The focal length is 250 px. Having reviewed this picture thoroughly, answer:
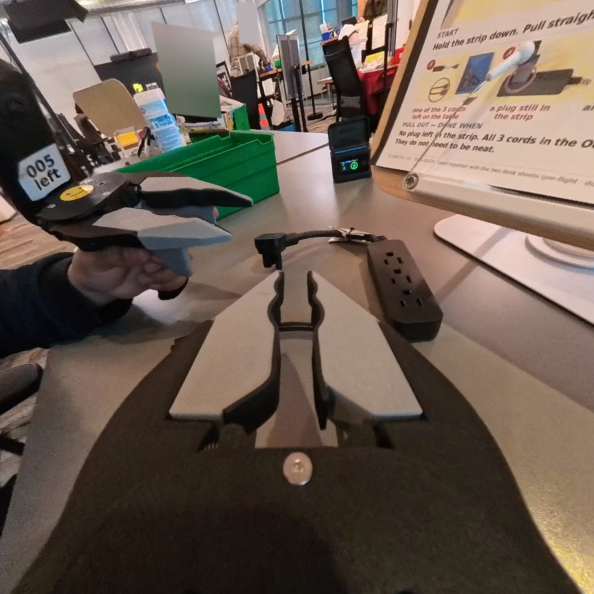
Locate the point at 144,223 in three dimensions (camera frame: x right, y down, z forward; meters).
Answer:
(-0.109, -0.053, 0.178)

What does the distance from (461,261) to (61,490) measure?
15.12 inches

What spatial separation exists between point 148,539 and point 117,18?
8.010 meters

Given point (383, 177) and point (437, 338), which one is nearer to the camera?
point (437, 338)

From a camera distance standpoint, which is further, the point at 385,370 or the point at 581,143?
the point at 581,143

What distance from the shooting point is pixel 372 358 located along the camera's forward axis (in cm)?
8.0

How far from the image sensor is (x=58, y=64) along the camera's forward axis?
453.0 centimetres

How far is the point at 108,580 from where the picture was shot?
0.121 feet

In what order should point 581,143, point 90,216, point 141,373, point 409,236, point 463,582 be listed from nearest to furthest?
point 463,582 → point 581,143 → point 90,216 → point 141,373 → point 409,236

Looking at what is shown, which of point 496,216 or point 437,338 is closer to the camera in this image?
point 496,216

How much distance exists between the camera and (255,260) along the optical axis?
0.341 meters

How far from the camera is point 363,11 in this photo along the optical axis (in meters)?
4.883

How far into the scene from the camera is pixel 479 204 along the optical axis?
167mm

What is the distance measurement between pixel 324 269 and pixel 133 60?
23.666 ft

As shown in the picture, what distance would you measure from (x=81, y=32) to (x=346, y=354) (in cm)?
783.1

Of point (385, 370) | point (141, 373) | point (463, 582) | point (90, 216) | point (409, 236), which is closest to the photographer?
point (463, 582)

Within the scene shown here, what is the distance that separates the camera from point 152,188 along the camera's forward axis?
20.8 cm

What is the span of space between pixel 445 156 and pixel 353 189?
270mm

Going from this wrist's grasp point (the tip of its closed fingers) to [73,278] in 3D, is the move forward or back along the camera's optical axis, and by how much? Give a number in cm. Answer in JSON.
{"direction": "forward", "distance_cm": 9.8}

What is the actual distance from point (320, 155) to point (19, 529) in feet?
2.481

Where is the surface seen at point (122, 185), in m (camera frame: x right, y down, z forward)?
(-0.147, -0.094, 0.209)

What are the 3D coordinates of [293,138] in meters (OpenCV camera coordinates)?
(-0.014, -0.556, 0.874)

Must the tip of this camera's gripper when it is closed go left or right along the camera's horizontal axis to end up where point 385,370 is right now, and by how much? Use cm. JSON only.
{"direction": "right", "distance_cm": 2.7}

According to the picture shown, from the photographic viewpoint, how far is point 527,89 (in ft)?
0.519

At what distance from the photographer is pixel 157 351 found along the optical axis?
0.827 ft

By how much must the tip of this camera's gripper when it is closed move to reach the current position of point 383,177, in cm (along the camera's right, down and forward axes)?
(8.6, -10.4, 9.5)

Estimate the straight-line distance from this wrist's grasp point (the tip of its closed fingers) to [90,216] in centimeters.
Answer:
16.8
